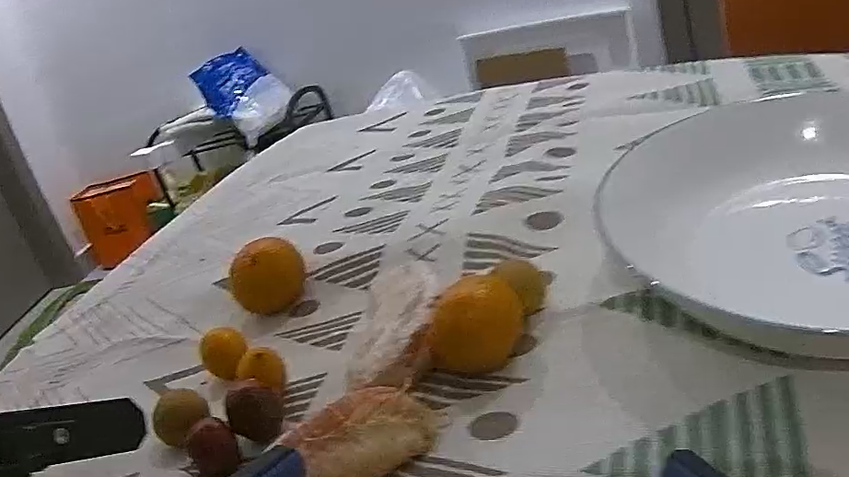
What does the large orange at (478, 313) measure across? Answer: about 0.036 meters
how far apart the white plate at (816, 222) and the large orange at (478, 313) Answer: about 0.169 meters
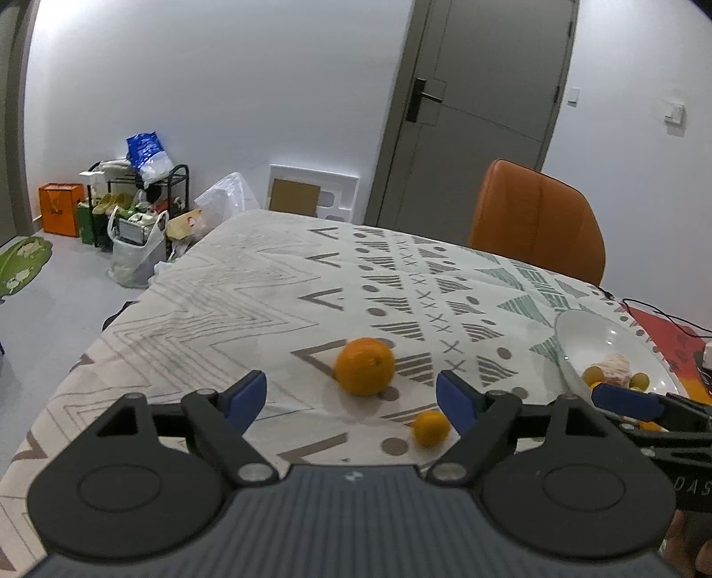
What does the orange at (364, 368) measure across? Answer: about 0.041 meters
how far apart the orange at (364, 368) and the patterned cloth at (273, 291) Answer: about 0.143 meters
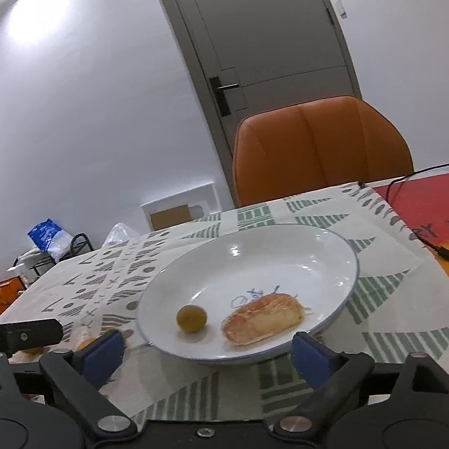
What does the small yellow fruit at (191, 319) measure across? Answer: about 0.028 meters
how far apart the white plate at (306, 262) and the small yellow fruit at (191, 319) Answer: about 0.132 meters
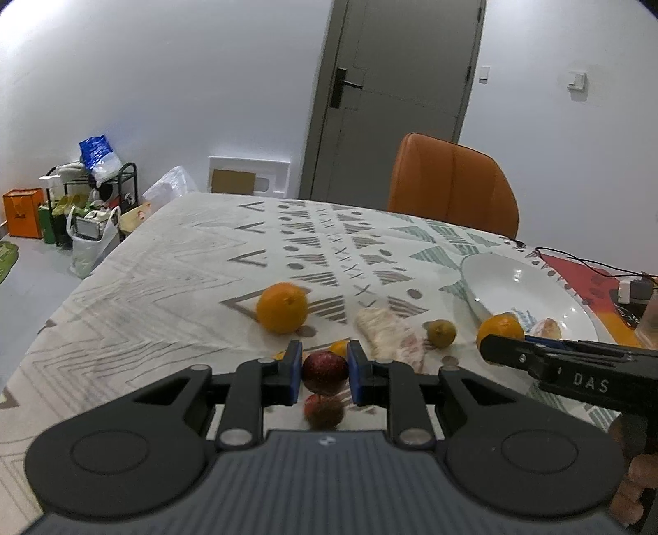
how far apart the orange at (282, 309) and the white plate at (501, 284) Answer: about 0.309 meters
